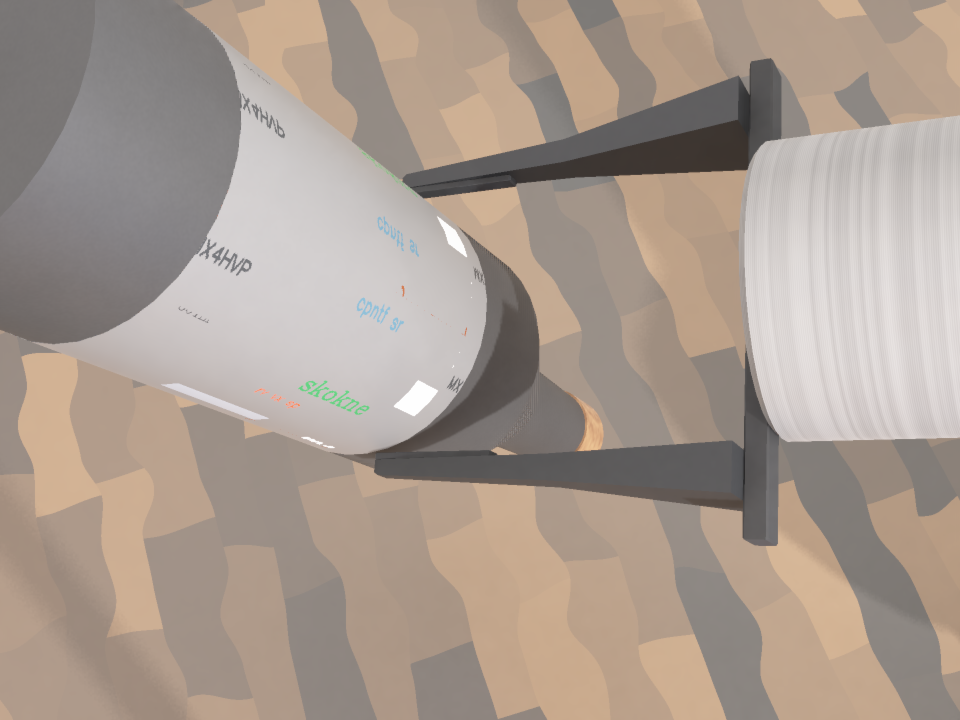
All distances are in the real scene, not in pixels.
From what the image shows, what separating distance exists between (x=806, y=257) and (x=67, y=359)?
447mm

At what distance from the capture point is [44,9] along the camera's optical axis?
0.690 feet

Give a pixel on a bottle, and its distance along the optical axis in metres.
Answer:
[248,248], 0.244 metres

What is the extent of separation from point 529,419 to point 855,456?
0.790 feet

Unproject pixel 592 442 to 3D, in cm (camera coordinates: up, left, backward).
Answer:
(-3.1, -4.3, -46.2)

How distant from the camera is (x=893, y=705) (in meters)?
0.520

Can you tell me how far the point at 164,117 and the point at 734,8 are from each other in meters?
0.580

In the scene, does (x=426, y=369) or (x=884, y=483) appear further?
(x=884, y=483)

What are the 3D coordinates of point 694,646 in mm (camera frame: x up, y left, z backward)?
(-126, -94, -534)

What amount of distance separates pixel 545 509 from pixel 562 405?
0.142 metres

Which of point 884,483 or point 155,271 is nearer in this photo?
point 155,271

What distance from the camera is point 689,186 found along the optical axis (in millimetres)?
663

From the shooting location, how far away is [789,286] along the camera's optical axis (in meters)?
0.259

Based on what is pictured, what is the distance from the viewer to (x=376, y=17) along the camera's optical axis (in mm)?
728

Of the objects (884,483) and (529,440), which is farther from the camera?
(884,483)

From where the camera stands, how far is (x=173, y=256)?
0.230 metres

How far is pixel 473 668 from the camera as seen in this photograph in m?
0.529

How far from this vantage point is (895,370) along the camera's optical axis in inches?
10.04
